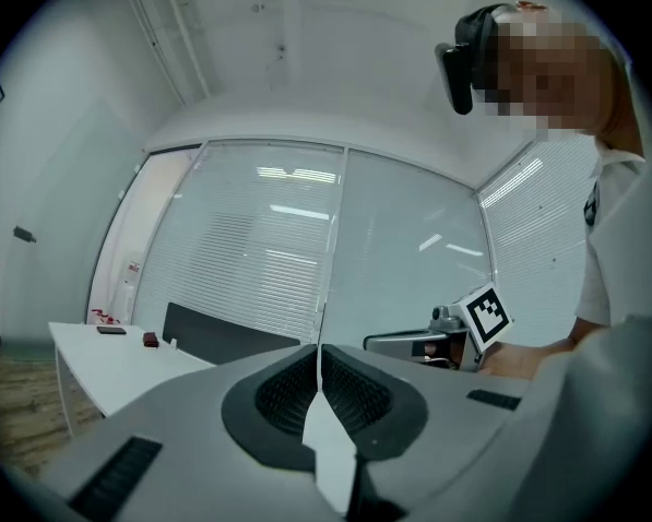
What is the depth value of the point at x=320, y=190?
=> It's about 105.5 centimeters away.
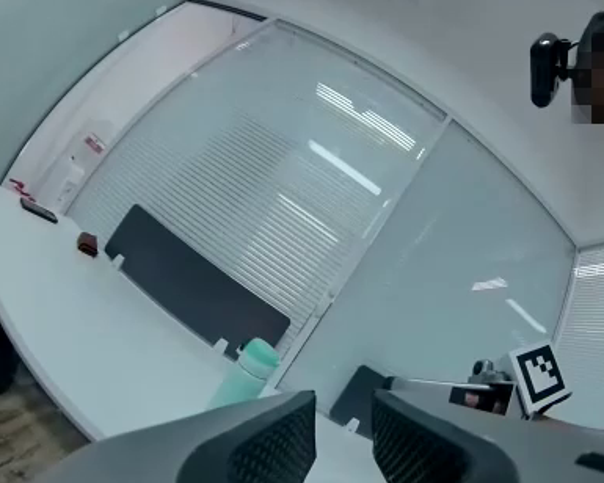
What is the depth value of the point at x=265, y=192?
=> It's about 101.1 centimeters away.
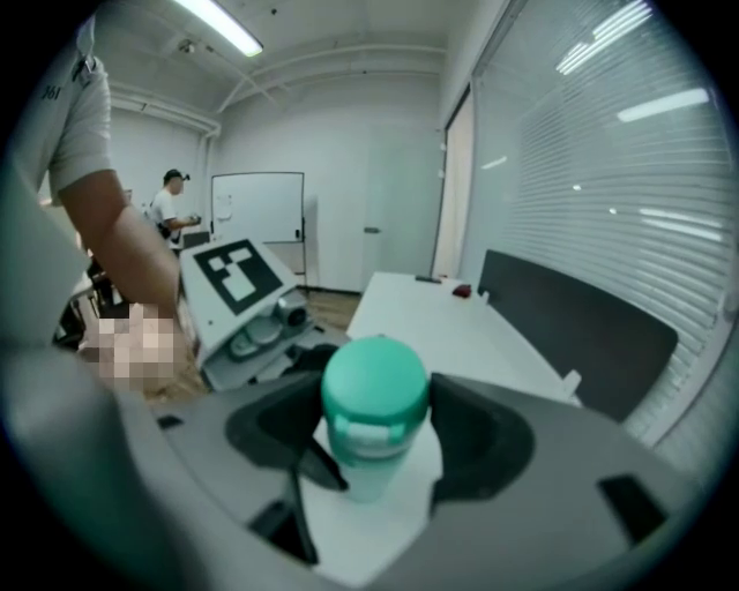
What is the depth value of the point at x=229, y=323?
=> It's about 8.5 centimeters away.
